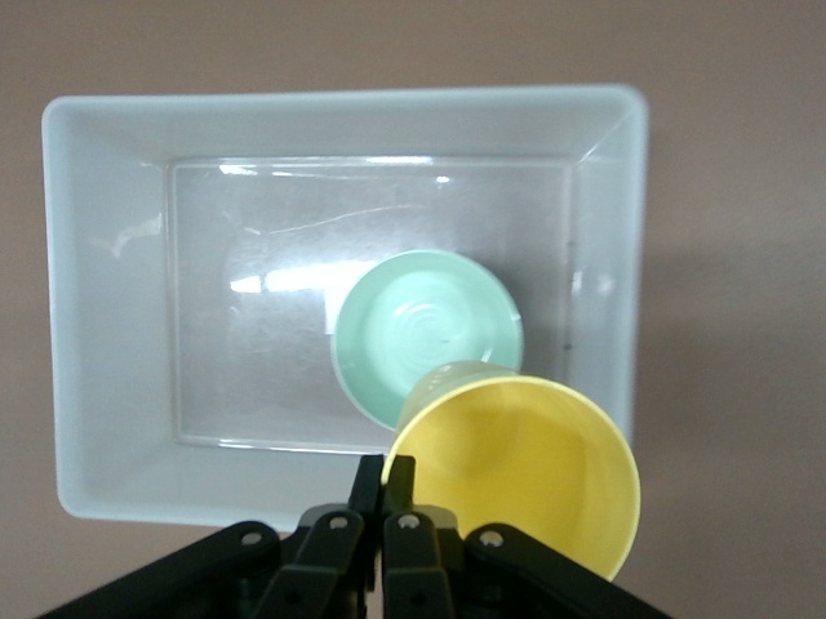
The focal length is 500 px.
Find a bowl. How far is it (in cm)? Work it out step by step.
Pixel: (418, 334)
Opposite edges: (334, 371), (505, 289)
Apparent size = sqrt((505 - 334)^2 + (371 - 289)^2) = 190 px
True size: about 12.5 cm
Depth = focal length * true size / apparent size = 500 * 12.5 / 190 = 32.9 cm
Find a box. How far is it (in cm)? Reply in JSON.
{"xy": [350, 111], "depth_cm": 27.1}
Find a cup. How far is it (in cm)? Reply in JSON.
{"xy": [516, 464], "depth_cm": 21.0}
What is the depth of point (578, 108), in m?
0.261
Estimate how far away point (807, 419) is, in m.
0.342
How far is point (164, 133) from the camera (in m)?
0.311
